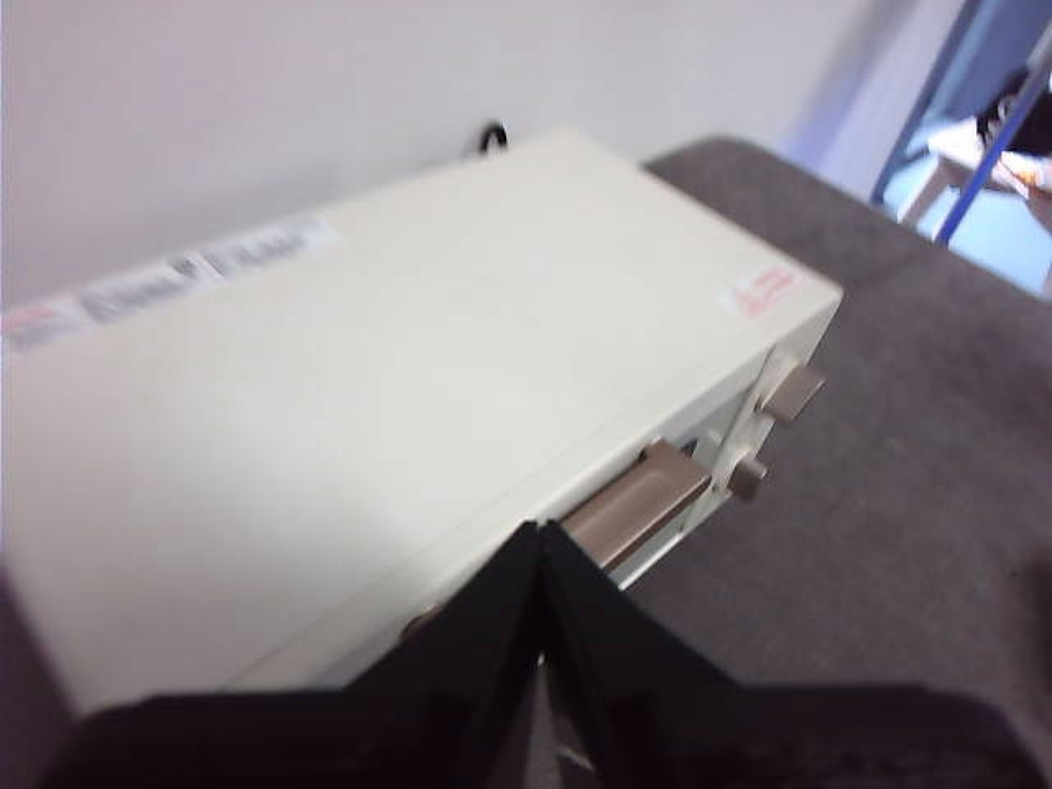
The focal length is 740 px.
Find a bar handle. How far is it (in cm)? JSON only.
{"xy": [635, 513], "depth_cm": 28.6}
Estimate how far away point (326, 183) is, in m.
0.587
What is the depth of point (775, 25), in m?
0.908
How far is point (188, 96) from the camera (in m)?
0.472
